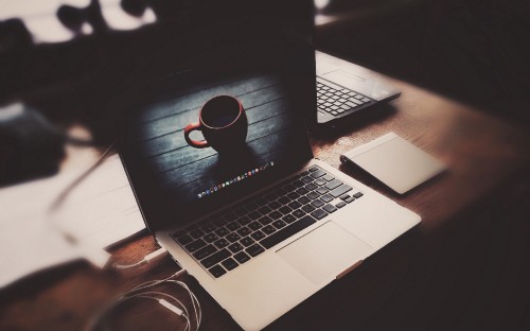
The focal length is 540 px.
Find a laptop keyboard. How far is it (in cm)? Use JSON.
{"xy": [265, 221], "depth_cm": 76.0}
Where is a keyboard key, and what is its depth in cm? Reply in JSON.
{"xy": [287, 231], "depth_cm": 74.2}
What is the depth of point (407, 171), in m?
0.847
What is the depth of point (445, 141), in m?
0.915
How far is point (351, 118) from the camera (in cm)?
98.9
